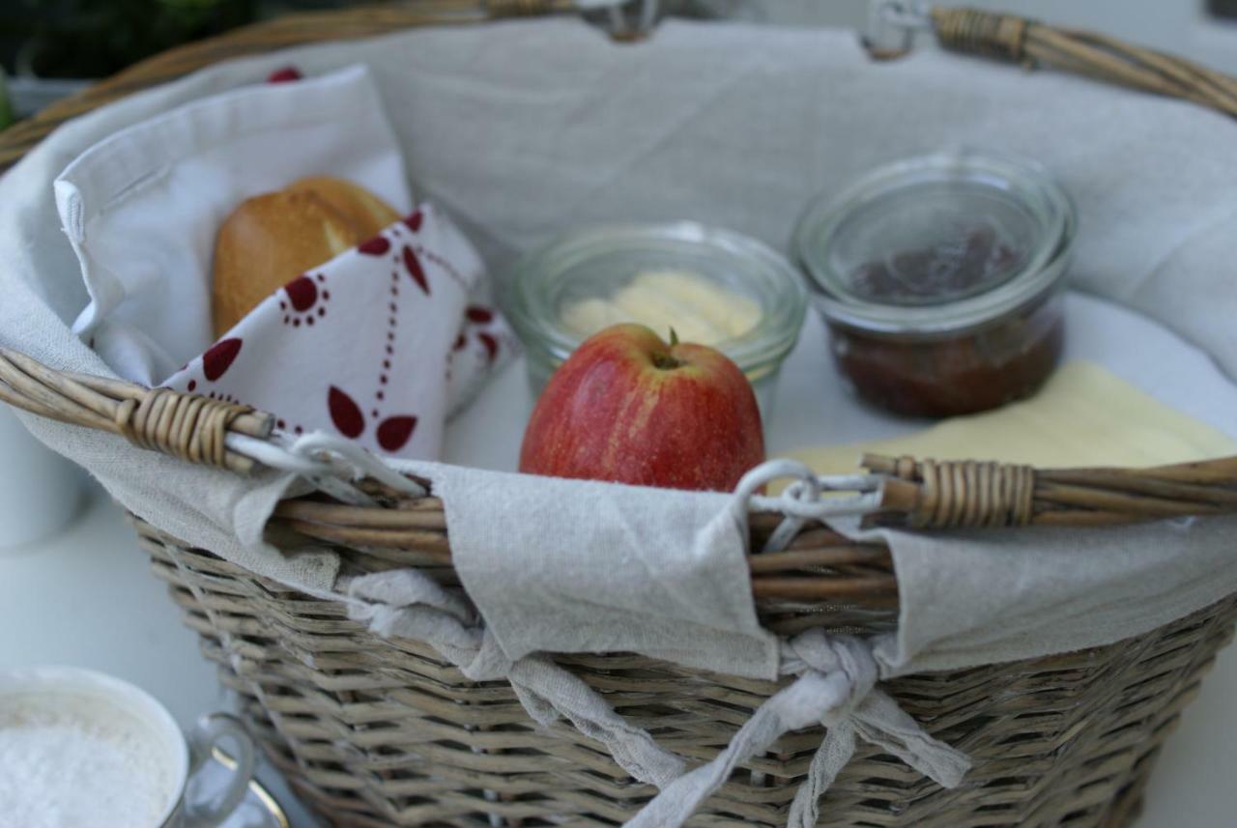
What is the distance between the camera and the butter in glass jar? About 722 mm.
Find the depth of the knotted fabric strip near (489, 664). About 531 mm.
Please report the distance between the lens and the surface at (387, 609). About 521 mm.
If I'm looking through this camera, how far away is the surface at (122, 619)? About 710 mm.
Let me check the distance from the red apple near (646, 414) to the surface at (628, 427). About 7 mm.
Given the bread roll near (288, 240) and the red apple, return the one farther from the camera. The bread roll.
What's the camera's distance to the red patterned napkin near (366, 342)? About 668 mm.
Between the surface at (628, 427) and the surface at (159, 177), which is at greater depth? The surface at (159, 177).
